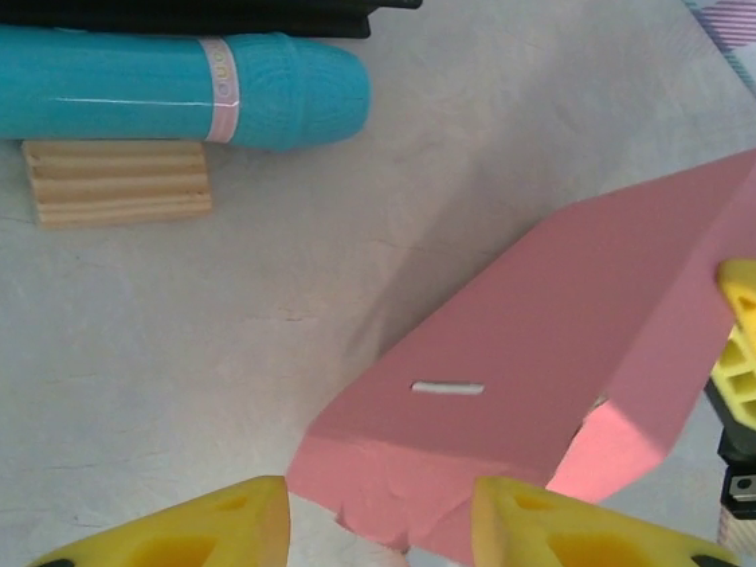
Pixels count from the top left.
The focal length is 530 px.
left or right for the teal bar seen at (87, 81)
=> left
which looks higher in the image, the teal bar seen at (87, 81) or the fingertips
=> the teal bar seen at (87, 81)
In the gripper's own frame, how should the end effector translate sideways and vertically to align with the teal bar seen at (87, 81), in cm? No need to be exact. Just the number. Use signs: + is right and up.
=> [-9, 6]
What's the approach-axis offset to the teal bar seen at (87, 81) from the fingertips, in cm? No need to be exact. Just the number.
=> 11
